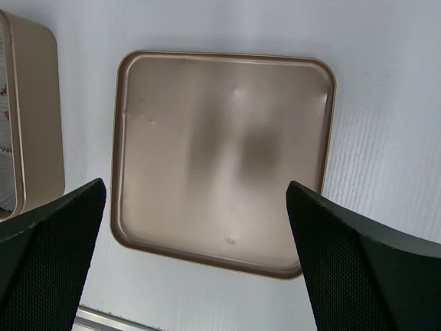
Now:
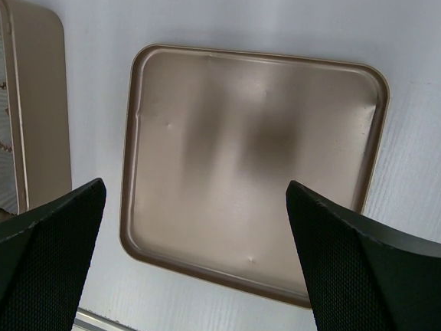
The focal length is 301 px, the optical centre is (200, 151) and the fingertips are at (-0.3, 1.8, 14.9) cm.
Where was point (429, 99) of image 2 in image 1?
[368, 86]
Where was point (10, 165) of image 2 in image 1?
[8, 166]
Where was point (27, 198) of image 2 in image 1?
[25, 196]
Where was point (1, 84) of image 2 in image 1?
[0, 91]
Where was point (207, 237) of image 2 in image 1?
[192, 222]
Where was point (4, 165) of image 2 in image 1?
[1, 166]
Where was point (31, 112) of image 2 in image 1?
[28, 115]
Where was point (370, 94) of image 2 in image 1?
[321, 84]
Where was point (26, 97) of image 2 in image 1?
[24, 102]
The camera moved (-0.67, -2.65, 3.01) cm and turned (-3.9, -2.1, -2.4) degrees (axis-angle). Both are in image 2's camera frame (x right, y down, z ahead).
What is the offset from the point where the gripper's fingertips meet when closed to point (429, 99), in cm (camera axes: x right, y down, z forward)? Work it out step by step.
In image 1: (368, 86)
Lens distortion: small
With the camera's turn undone = (368, 86) rotated by (3.9, 2.1, 2.4) degrees = (389, 70)
Shift in x = 389 − 429 = -40 px
Pixels from centre = 389 − 200 = 189 px
Depth = (focal length × move right − pixels from centre × move ahead) / shift = (301 × (-0.67) − 189 × 3.01) / (-40) = (-201.67 − 568.89) / (-40) = -770.56 / (-40) = 19.3 cm
Right of the camera ≈ 14.9 cm
Down from the camera ≈ -3.4 cm
Offset = (right, down, depth) − fingertips = (14.9, -3.4, 19.3) − (-0.3, 1.8, 14.9) = (15.2, -5.2, 4.4) cm
Would closing now pinch that exact spot? no
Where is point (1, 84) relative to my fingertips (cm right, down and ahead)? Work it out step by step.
In image 1: (0, 91)
Lens distortion: small
With the camera's turn undone = (0, 91) rotated by (3.9, 2.1, 2.4) degrees = (15, 63)
Shift in y = 63 − 84 = -21 px
Pixels from centre = 63 − 151 = -88 px
Depth = (focal length × move down − pixels from centre × move ahead) / shift = (301 × (-2.65) − (-88) × 3.01) / (-21) = (-797.65 − (-264.88)) / (-21) = -532.77 / (-21) = 25.4 cm
Right of the camera ≈ -17.1 cm
Down from the camera ≈ -5.7 cm
Offset = (right, down, depth) − fingertips = (-17.1, -5.7, 25.4) − (-0.3, 1.8, 14.9) = (-16.8, -7.5, 10.5) cm
Would closing now pinch that exact spot? no
